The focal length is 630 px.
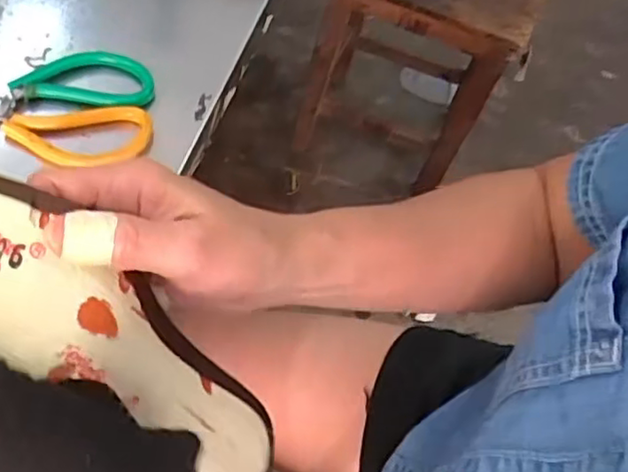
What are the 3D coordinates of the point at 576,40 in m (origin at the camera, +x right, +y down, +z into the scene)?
(0.606, -0.463, 1.549)

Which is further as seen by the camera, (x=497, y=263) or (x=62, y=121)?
(x=62, y=121)

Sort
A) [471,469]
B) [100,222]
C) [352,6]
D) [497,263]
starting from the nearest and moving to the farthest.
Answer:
[100,222], [471,469], [497,263], [352,6]

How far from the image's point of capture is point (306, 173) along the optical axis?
54.84 inches

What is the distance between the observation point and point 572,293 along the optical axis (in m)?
0.280

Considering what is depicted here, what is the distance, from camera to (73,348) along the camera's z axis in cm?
22.3

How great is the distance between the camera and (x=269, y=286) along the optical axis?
0.286 m

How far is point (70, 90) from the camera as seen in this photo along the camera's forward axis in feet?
1.434

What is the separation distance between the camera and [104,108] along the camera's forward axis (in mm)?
438

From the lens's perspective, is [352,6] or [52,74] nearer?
[52,74]

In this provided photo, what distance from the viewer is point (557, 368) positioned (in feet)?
0.897

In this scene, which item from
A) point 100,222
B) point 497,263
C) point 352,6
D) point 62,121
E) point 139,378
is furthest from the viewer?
point 352,6

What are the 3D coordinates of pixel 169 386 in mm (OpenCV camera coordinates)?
(-64, 65, 274)

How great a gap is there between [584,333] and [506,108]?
1.342 meters

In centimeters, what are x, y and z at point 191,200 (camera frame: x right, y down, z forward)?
(-5.1, -1.5, 25.6)

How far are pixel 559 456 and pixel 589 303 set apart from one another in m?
0.059

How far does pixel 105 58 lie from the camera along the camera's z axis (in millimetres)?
457

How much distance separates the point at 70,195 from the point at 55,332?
0.180 feet

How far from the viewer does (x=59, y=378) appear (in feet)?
0.720

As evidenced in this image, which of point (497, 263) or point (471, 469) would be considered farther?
point (497, 263)

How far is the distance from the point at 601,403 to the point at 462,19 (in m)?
0.810

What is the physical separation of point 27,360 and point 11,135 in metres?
0.258

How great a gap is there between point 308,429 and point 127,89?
11.94 inches
